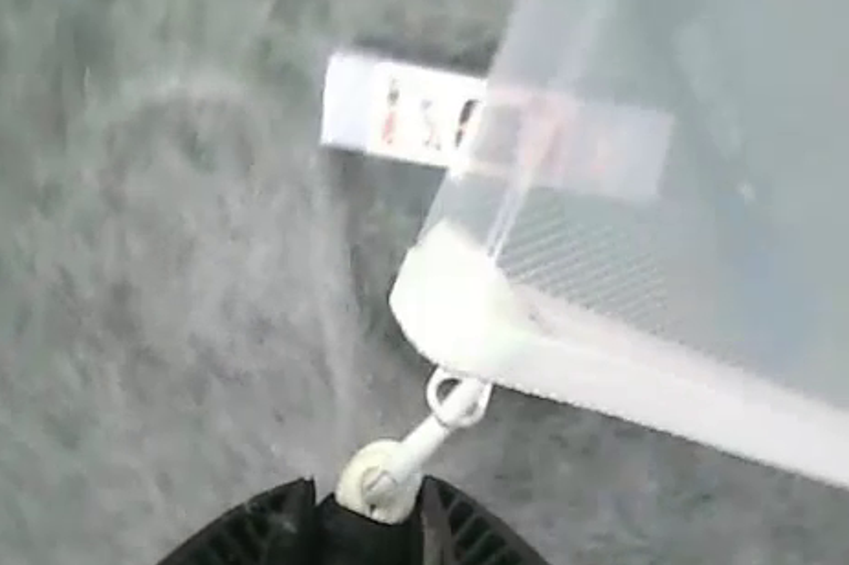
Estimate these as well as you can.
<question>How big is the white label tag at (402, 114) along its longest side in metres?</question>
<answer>0.066 m</answer>
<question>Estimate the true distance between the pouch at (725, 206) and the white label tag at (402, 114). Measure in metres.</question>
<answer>0.065 m</answer>
